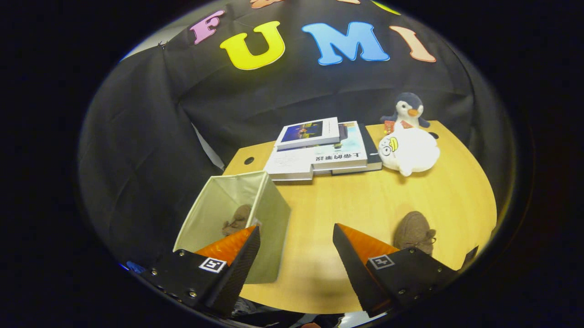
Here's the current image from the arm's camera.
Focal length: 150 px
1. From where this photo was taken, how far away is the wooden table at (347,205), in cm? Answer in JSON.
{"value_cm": 36.8}
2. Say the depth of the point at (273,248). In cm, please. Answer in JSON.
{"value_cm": 28.1}
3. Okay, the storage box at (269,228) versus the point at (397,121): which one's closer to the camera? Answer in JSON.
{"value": "storage box at (269,228)"}
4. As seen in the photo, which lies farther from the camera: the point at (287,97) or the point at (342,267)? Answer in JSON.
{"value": "point at (287,97)"}
